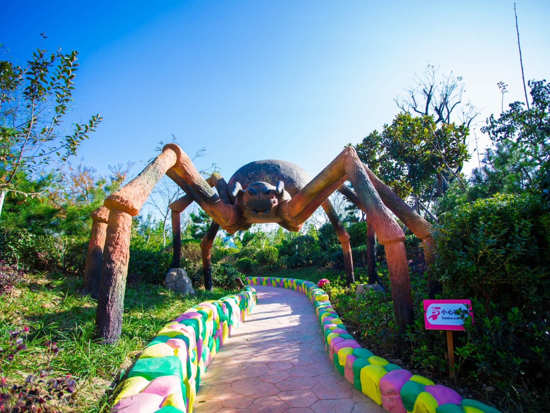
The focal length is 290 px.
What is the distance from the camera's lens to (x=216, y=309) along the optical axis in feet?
14.4

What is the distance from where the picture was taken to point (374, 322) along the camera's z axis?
3.83m

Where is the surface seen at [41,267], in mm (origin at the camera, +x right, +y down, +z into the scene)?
(-5388, 1414, 6778)

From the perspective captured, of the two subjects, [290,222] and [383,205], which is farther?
[290,222]

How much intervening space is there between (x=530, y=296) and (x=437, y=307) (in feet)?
2.43

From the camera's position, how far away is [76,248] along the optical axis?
725 centimetres

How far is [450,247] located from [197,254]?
12.4 metres

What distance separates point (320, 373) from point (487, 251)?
2.16 meters

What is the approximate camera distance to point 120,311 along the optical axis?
2.84m

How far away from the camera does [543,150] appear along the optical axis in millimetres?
5774

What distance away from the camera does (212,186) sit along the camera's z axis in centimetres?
696

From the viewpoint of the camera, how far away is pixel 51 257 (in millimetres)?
6720

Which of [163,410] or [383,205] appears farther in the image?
[383,205]

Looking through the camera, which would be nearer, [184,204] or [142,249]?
[184,204]

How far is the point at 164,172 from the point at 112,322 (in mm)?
1684

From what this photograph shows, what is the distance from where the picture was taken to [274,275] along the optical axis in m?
15.5

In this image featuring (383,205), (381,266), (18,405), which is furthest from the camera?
(381,266)

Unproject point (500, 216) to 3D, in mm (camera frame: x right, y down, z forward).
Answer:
(2273, 105, 2908)

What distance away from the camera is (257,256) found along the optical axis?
1780 centimetres

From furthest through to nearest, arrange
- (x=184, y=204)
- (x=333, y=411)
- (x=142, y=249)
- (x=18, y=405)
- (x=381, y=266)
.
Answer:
1. (x=381, y=266)
2. (x=142, y=249)
3. (x=184, y=204)
4. (x=333, y=411)
5. (x=18, y=405)

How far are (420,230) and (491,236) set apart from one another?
2.68 feet

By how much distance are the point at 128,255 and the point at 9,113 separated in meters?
4.81

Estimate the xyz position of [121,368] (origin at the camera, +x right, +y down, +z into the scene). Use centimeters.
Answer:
(-129, 136, 247)
